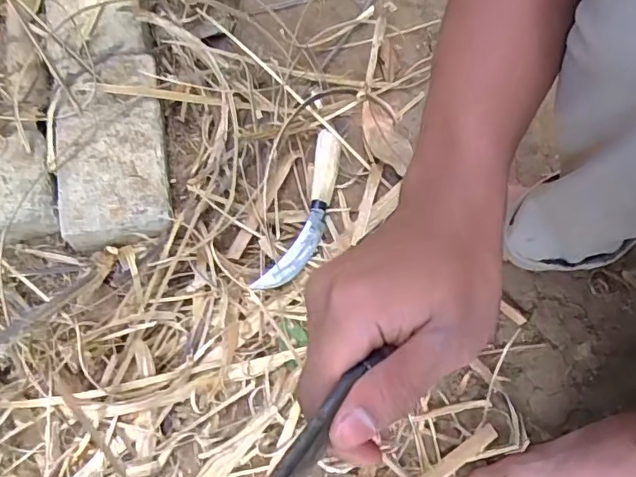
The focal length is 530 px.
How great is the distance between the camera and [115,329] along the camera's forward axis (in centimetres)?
48.4

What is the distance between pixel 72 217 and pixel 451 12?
39.1 cm

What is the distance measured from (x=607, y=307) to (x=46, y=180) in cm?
59.5

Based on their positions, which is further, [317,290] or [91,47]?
[91,47]

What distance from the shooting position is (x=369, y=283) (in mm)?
214

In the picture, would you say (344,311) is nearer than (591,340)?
Yes

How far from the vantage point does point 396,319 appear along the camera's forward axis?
0.215 meters

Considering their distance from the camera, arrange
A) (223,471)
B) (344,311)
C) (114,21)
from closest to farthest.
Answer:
(344,311) < (223,471) < (114,21)

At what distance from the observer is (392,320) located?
0.215 meters

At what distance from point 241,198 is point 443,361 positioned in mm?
397

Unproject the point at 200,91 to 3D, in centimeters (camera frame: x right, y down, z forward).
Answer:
(-12.8, -16.0, 57.5)

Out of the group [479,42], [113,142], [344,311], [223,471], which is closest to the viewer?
[344,311]

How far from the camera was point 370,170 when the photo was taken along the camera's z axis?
1.975 ft

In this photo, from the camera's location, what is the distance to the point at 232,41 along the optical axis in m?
0.652

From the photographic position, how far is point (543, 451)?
510 mm

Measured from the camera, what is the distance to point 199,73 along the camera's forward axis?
0.604 m

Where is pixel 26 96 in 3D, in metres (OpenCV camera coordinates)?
(-0.334, -0.162, 0.597)

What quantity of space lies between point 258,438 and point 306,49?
444 mm

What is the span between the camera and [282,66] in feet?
2.051

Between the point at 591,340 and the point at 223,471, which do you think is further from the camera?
the point at 591,340

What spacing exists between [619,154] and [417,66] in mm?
407

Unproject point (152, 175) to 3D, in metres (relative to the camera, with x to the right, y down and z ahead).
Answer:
(-0.170, -0.065, 0.541)

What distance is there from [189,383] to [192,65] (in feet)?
1.187
